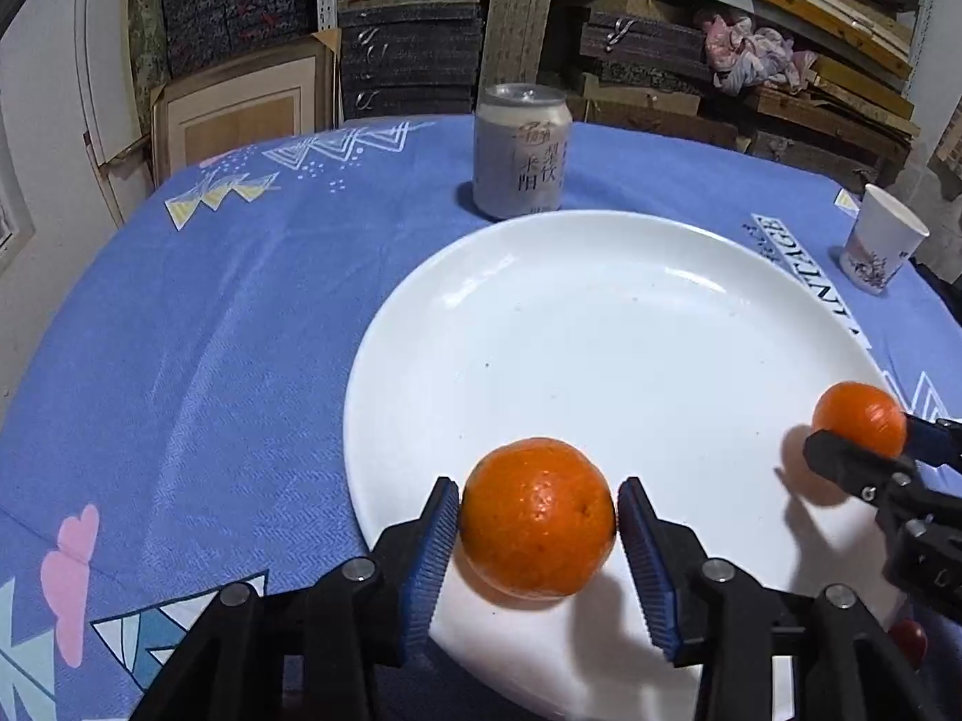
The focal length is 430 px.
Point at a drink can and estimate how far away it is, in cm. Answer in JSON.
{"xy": [521, 124], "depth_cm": 22.8}
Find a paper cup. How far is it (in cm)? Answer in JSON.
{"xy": [888, 231], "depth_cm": 24.6}
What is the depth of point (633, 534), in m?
0.10
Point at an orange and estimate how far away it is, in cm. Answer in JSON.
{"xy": [536, 523], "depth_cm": 9.7}
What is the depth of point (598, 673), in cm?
10.8
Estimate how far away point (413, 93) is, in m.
0.97
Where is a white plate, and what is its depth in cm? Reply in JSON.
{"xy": [645, 341], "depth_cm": 21.2}
